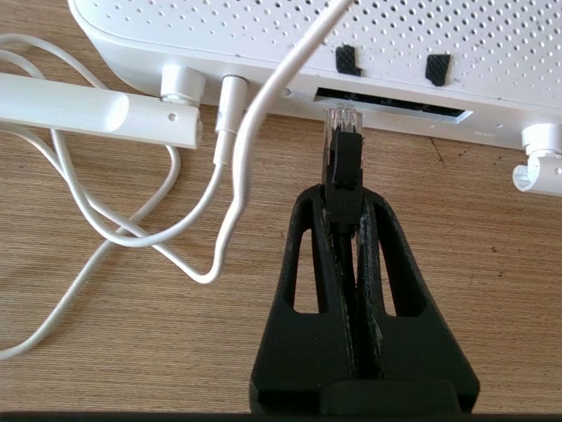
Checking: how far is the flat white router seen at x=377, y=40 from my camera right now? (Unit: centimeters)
I'd estimate 12.8 centimeters.
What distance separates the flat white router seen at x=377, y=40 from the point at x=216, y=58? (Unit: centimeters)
It comes to 5.4 centimeters.
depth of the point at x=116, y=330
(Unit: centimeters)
Roughly 14.5 centimeters from the viewpoint.
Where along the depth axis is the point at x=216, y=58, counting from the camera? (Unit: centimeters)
It's about 12.5 centimeters away.
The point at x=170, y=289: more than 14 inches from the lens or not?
Nope.
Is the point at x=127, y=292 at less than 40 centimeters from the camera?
Yep.
